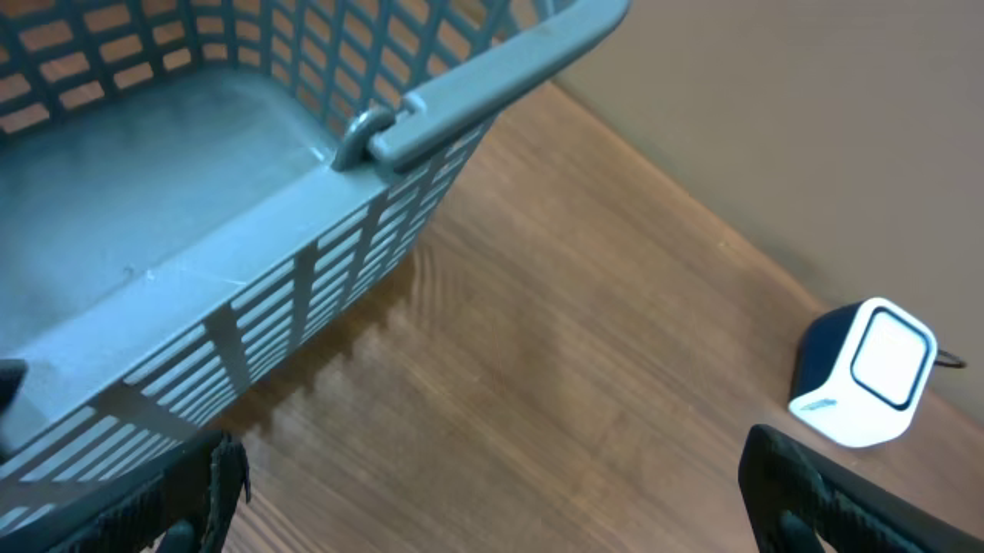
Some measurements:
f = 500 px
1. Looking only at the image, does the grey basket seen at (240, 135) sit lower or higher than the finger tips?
Higher
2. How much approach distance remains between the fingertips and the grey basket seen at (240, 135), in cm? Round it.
34 centimeters
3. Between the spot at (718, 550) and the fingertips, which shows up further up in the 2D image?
The fingertips
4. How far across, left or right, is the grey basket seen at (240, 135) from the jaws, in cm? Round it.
Left: 20 centimeters
